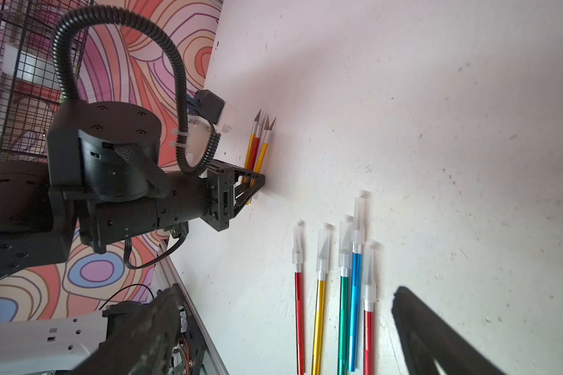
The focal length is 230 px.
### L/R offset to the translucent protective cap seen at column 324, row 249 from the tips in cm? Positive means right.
+4

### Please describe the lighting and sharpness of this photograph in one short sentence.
The scene is softly and fairly evenly lit, with the tabletop items reasonably clear and the dark shapes at the lower edge blurred.

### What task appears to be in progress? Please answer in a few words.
Robotic handling of slender pen-like tools.

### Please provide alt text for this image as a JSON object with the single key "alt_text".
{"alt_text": "A black robotic arm reaches over a pale tabletop beside a group of colourful, slender pen-like tools, with a swirling patterned fabric in the background."}

